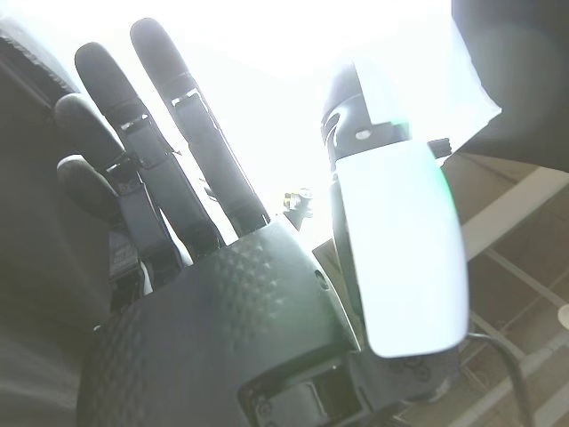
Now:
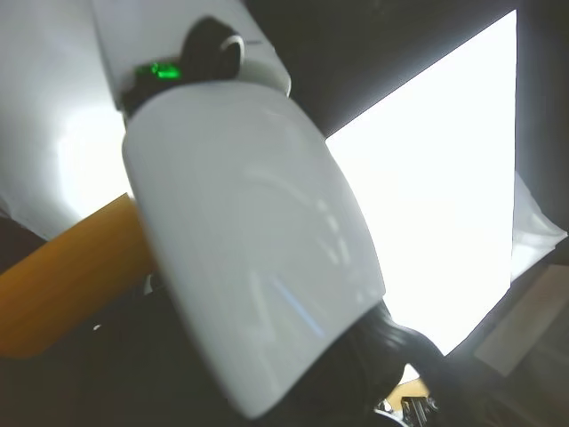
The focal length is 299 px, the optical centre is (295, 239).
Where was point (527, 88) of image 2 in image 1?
out of view
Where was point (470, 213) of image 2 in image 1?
[389, 62]
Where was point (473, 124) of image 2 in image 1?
out of view
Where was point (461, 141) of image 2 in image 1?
out of view
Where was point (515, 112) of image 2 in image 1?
out of view
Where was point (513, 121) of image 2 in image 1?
out of view
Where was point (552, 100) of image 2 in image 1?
out of view
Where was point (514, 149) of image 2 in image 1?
out of view
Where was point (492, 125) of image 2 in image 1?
out of view
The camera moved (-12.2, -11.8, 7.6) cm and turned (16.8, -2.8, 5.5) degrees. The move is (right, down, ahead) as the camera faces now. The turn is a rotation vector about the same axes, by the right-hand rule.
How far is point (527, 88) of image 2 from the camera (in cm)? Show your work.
Same point in image 1: out of view, so can't triangulate
Estimated depth ≈ 39.2 cm
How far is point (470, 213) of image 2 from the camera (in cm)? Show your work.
Same point in image 1: (389, 62)
Lens distortion: too large to triangulate
Estimated depth ≈ 47.0 cm
